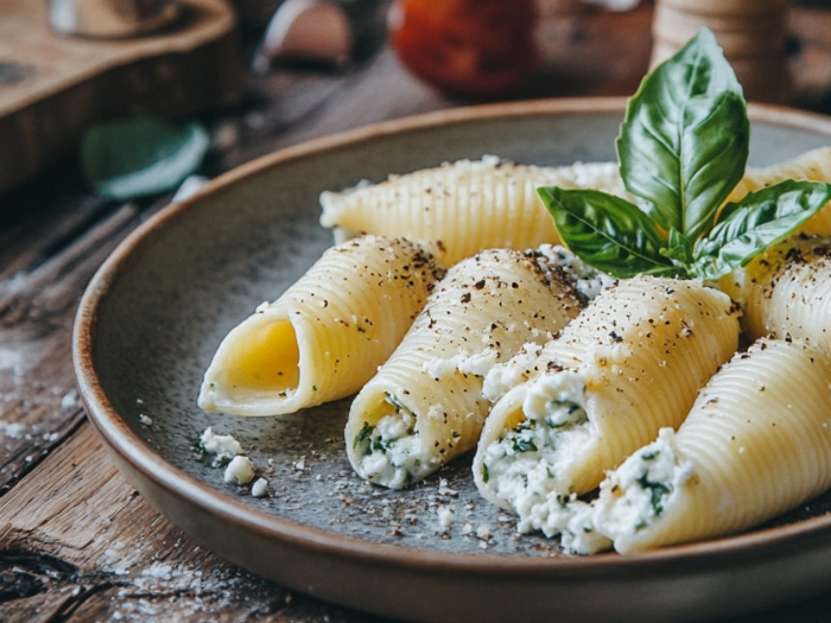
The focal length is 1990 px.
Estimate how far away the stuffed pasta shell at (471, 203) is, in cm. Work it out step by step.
Endpoints: (325, 228), (618, 167)
Physical size ≈ 8.6 cm
Apparent size = √((618 - 325)² + (228 - 167)²) = 299 px
Distance = focal length · physical size / apparent size = 1990 · 8.6 / 299 = 57.2 cm
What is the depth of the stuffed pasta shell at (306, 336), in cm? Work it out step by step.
Endpoints: (224, 413), (418, 244)
Physical size ≈ 6.8 cm
Apparent size = √((418 - 224)² + (413 - 244)²) = 257 px
Distance = focal length · physical size / apparent size = 1990 · 6.8 / 257 = 52.7 cm
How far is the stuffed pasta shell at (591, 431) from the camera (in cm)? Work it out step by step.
Endpoints: (684, 281), (519, 532)
Physical size ≈ 7.4 cm
Apparent size = √((684 - 519)² + (532 - 281)²) = 300 px
Distance = focal length · physical size / apparent size = 1990 · 7.4 / 300 = 49.1 cm
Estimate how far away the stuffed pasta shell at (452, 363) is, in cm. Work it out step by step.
Endpoints: (542, 254), (366, 479)
Physical size ≈ 7.3 cm
Apparent size = √((542 - 366)² + (479 - 254)²) = 286 px
Distance = focal length · physical size / apparent size = 1990 · 7.3 / 286 = 50.8 cm
